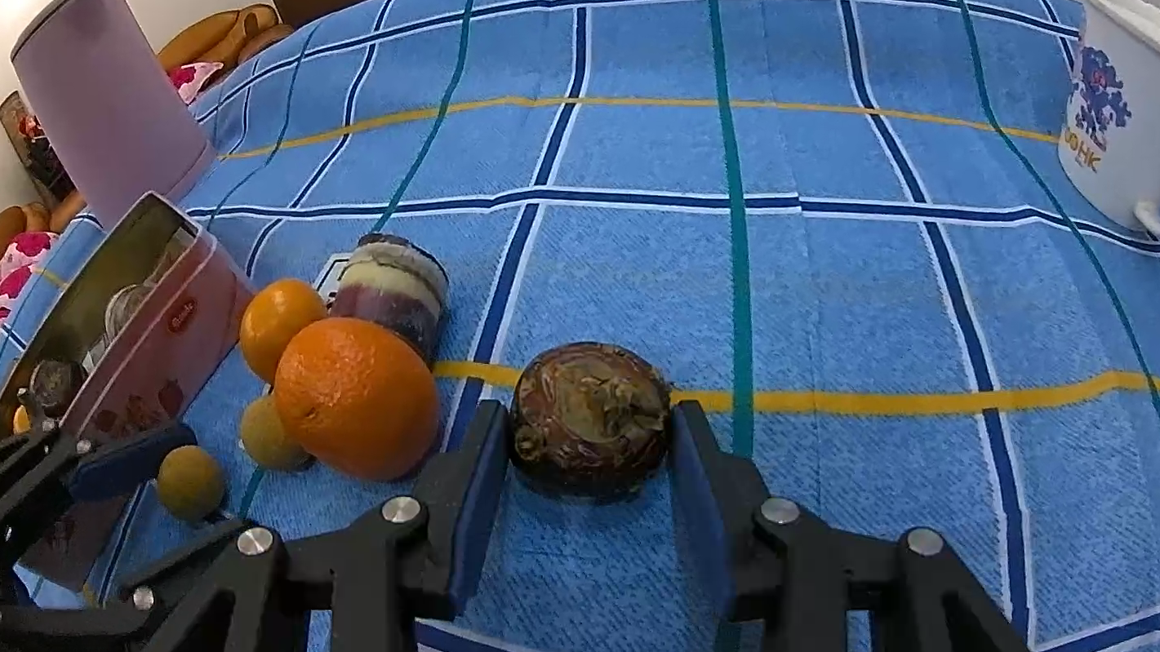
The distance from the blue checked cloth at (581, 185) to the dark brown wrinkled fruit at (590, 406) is 11.0 centimetres.
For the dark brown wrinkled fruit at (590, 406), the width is 3.6 centimetres.
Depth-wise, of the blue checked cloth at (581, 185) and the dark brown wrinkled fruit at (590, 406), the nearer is the dark brown wrinkled fruit.
